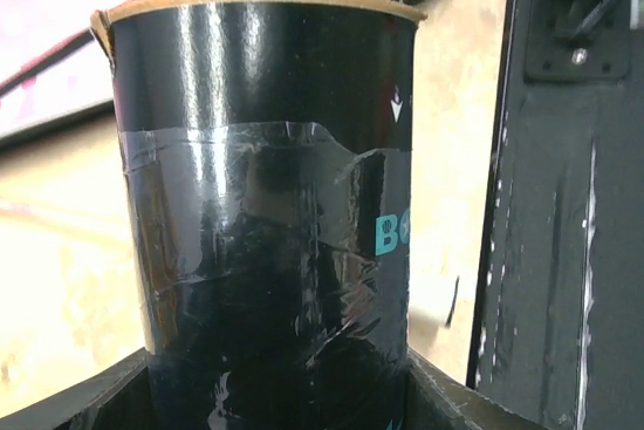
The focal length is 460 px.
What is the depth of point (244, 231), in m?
0.082
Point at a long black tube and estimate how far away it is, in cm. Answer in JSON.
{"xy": [266, 259], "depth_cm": 8.3}
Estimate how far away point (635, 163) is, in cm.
31.2
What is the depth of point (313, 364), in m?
0.090
